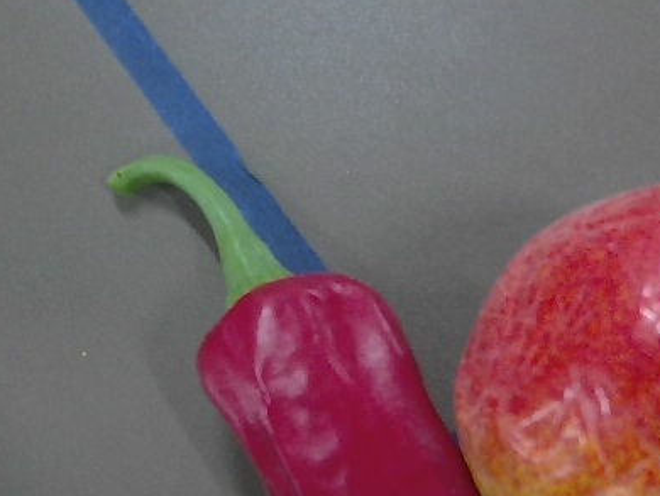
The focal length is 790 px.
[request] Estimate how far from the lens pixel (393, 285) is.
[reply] Around 182 mm.
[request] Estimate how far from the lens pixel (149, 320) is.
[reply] Around 185 mm.
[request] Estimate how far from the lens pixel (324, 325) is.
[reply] Around 150 mm.
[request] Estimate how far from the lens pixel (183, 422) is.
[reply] Around 179 mm.
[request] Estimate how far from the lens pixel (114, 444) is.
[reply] Around 179 mm.
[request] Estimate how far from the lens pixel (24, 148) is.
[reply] Around 196 mm.
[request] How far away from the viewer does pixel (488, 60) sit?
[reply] Around 192 mm.
